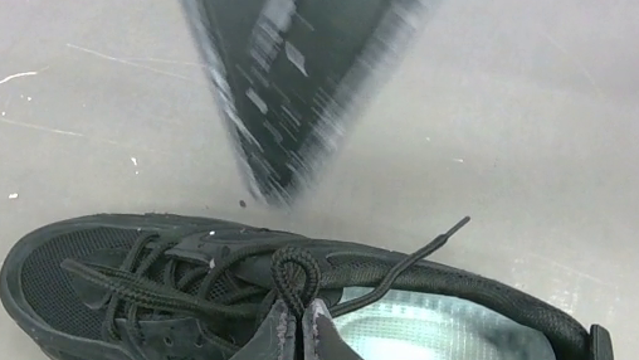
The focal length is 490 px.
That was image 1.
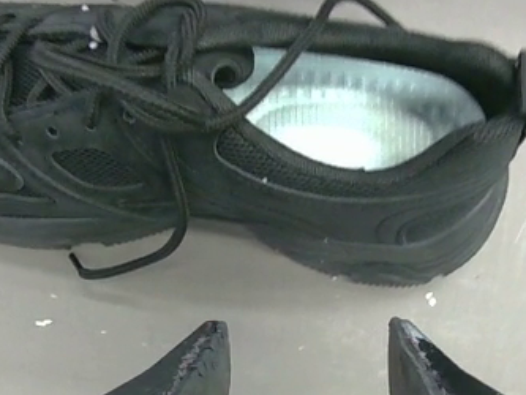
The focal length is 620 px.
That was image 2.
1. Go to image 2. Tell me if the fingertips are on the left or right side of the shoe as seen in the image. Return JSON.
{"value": "right"}
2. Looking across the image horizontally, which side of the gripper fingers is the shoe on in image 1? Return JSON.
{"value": "left"}
